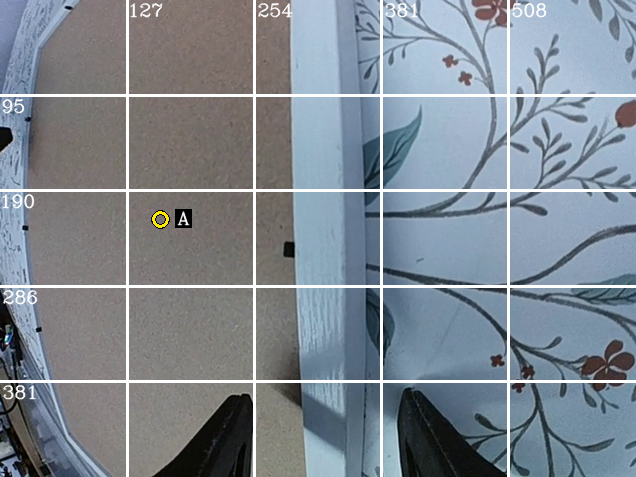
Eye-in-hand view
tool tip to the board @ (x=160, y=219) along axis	5.9 cm
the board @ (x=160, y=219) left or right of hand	left
